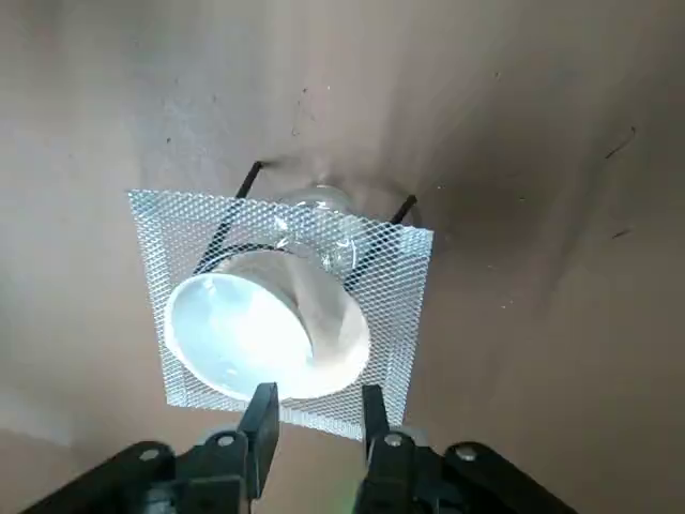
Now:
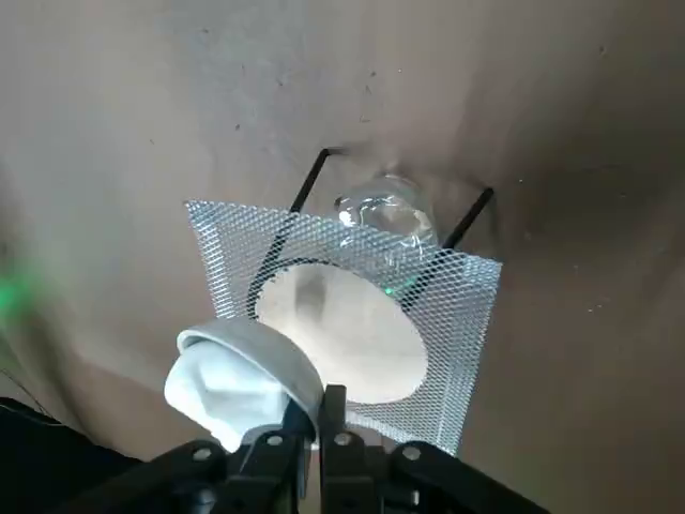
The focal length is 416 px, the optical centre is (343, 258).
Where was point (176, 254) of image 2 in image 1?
[95, 278]
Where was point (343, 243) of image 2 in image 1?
[287, 229]
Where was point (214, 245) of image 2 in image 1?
[156, 238]
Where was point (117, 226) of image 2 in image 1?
[25, 251]
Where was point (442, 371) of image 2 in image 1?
[384, 347]
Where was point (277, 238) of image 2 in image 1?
[222, 226]
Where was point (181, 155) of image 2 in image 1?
[105, 171]
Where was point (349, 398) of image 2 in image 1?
[295, 391]
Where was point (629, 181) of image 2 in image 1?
[526, 184]
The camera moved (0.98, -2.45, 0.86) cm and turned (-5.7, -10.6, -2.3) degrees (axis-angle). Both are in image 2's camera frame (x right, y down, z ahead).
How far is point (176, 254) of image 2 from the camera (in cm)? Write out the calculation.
Match in image 1: (95, 278)
Lens distortion: small
Corrected for the turn = (95, 278) rotated by (5.7, 10.6, 2.3) degrees = (190, 229)
Disparity in y = 229 - 254 = -25 px
Pixels from centre = 229 - 258 = -29 px
Depth = (focal length × move down - pixels from centre × move ahead) / disparity = (416 × (-2.45) - (-29) × 0.86) / (-25) = (-1019.2 - (-24.94)) / (-25) = -994.26 / (-25) = 39.8 cm
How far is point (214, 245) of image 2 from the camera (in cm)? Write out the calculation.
Match in image 1: (156, 238)
Lens distortion: small
Corrected for the turn = (156, 238) rotated by (5.7, 10.6, 2.3) degrees = (243, 193)
Disparity in y = 193 - 245 = -52 px
Pixels from centre = 193 - 258 = -65 px
Depth = (focal length × move down - pixels from centre × move ahead) / disparity = (416 × (-2.45) - (-65) × 0.86) / (-52) = (-1019.2 - (-55.9)) / (-52) = -963.3 / (-52) = 18.5 cm
